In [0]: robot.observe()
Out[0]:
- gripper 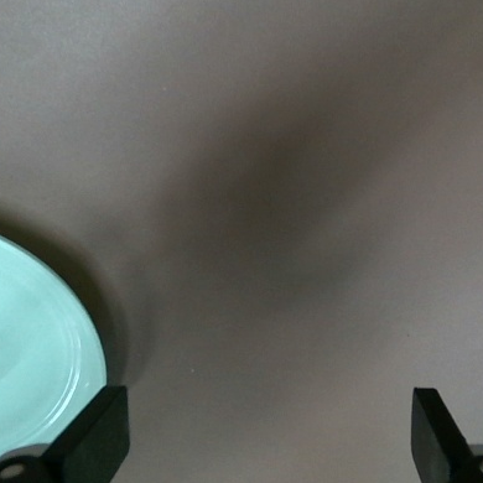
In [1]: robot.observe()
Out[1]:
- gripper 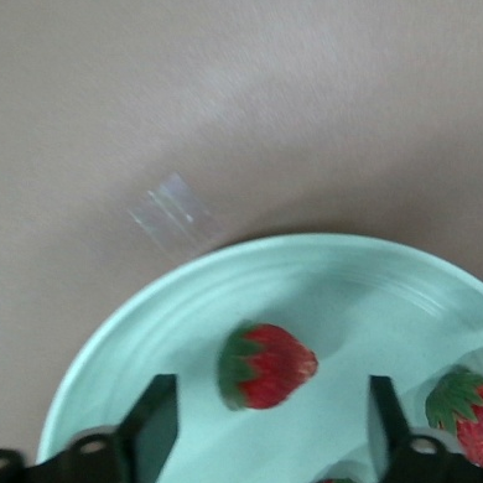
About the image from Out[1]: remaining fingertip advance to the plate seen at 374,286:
2 centimeters
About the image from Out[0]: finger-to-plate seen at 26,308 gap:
17 centimeters
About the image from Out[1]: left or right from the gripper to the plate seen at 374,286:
right
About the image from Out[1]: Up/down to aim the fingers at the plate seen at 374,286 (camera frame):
up
